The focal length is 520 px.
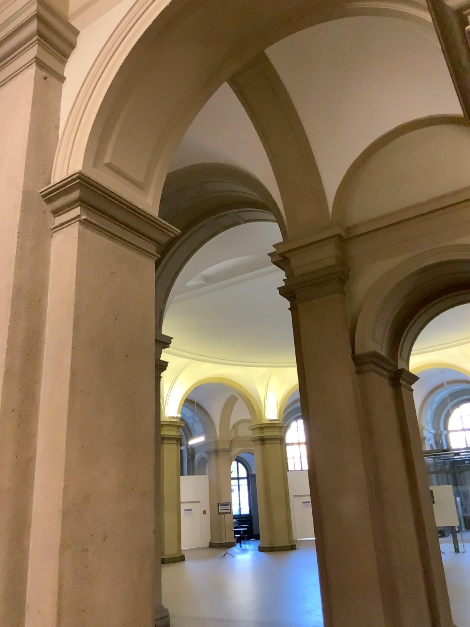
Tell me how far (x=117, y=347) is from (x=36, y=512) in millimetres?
785

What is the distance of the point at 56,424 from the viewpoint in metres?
2.18

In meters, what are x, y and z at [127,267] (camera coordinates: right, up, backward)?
(-0.55, 0.21, -2.68)

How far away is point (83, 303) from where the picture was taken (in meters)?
2.38

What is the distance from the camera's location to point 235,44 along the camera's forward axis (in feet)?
9.19

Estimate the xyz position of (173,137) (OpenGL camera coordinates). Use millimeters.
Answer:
(-349, 983, -3018)

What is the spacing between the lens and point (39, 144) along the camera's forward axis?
2.65m

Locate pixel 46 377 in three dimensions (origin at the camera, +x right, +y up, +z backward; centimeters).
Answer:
(-80, -30, -223)

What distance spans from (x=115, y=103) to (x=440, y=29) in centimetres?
161

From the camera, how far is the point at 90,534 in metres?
2.09

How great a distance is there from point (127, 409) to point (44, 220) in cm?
98

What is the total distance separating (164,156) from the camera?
2.97 m

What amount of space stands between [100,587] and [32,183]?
184 centimetres

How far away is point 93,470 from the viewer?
7.17ft

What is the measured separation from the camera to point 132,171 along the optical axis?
112 inches

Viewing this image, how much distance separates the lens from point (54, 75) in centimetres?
276

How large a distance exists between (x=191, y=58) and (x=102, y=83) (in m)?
0.51
